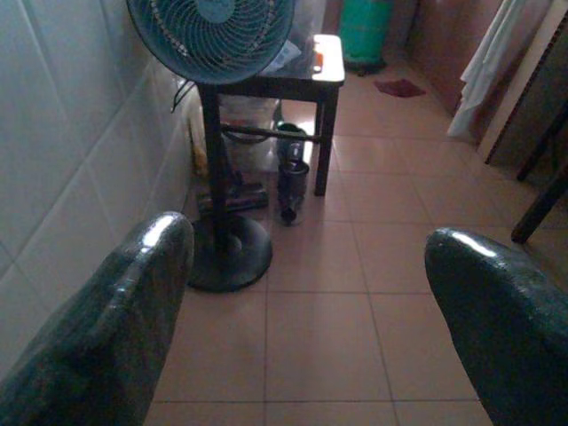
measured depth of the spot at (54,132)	440 mm
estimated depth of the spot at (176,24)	537 mm
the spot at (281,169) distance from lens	1019 mm
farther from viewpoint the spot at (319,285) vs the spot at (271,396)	the spot at (319,285)
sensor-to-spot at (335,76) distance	963 mm
